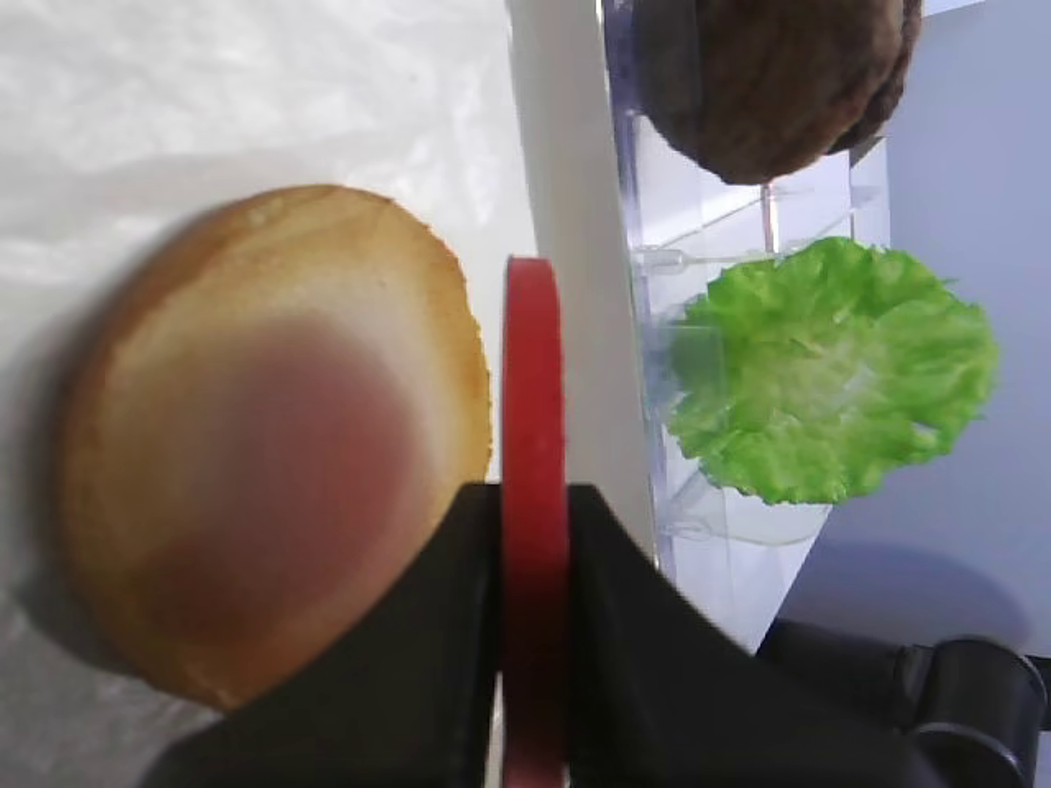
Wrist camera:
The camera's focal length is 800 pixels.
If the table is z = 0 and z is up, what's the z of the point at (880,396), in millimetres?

65

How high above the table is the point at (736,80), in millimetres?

36

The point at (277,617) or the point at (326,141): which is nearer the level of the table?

point at (326,141)

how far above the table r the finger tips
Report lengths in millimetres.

62

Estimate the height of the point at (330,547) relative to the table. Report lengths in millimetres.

23

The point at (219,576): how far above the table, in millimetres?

20

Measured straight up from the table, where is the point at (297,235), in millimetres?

16

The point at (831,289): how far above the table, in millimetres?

51

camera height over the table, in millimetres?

129

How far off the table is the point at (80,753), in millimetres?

0

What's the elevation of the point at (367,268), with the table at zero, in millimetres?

16

